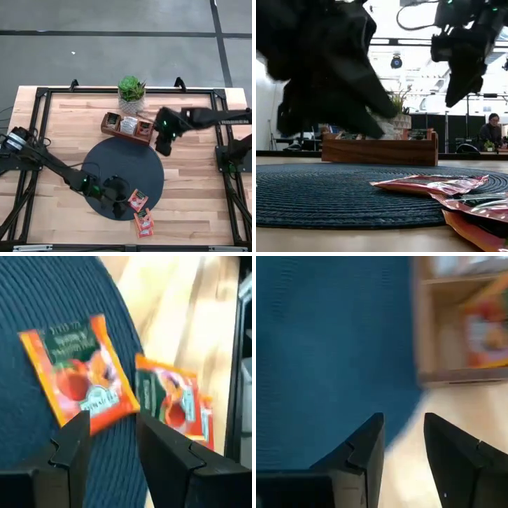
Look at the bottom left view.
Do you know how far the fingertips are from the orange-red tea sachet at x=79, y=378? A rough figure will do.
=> 5 centimeters
